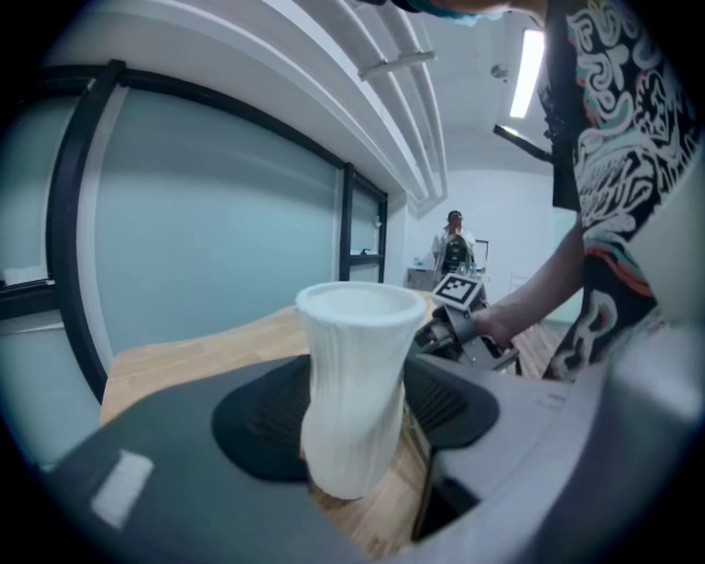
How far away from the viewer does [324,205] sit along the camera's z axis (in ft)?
4.244

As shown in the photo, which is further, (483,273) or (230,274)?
(483,273)

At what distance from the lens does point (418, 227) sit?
287.8cm

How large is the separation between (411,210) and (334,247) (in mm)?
1614

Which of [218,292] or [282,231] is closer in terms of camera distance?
[218,292]

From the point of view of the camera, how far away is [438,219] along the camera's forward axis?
2.706 meters

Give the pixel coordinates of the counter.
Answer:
(186,359)

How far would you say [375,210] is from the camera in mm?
2090

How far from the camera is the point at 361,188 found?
5.672 ft

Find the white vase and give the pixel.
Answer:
(353, 364)

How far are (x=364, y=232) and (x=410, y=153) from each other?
1.098 meters

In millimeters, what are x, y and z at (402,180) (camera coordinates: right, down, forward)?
(587, -1234, 1852)

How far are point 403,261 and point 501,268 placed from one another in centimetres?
183.7

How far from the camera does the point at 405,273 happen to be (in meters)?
2.488

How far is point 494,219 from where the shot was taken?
2.235 meters

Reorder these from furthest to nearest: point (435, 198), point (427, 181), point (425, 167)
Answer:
point (435, 198)
point (427, 181)
point (425, 167)

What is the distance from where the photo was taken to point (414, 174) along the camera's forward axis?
1.889 metres

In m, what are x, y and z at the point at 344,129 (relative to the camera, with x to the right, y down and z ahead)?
(-0.073, -0.978, 0.867)

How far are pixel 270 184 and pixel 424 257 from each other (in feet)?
8.903
